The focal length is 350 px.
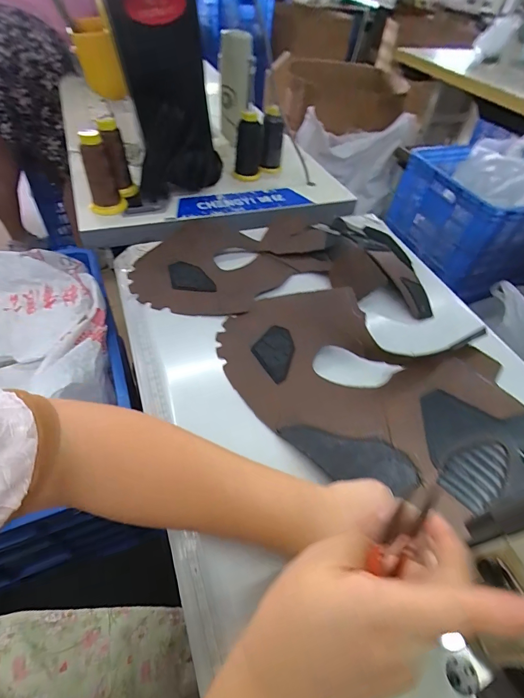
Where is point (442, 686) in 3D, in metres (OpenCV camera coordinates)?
(0.140, 0.262, 0.275)

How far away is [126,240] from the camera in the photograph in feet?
1.937

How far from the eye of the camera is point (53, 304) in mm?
666

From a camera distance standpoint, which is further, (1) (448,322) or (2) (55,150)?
(2) (55,150)

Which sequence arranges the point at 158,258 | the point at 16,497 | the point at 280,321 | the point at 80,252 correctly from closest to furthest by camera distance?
the point at 16,497, the point at 280,321, the point at 158,258, the point at 80,252

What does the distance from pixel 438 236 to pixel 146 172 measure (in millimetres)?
942

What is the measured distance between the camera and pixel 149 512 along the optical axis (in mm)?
270

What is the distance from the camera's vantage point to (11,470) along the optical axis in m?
0.213

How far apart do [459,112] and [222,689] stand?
90.92 inches

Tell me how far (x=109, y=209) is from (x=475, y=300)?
1240 millimetres

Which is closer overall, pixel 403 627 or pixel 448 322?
pixel 403 627

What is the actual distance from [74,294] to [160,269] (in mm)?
237

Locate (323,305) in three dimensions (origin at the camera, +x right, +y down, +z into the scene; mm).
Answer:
(84, -59, 480)

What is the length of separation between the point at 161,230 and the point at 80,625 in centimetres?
55.2

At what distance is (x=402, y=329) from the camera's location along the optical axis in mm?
538

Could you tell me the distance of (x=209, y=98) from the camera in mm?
790

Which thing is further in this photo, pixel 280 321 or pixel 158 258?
pixel 158 258

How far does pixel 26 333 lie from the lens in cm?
64.9

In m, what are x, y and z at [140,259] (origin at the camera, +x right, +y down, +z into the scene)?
(-0.189, -0.140, 0.553)

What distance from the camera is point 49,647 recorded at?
1.244 ft

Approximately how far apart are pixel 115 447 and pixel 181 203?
1.663 feet

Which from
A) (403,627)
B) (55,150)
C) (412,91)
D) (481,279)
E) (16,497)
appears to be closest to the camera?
(403,627)

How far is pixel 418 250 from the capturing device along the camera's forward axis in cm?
127.6
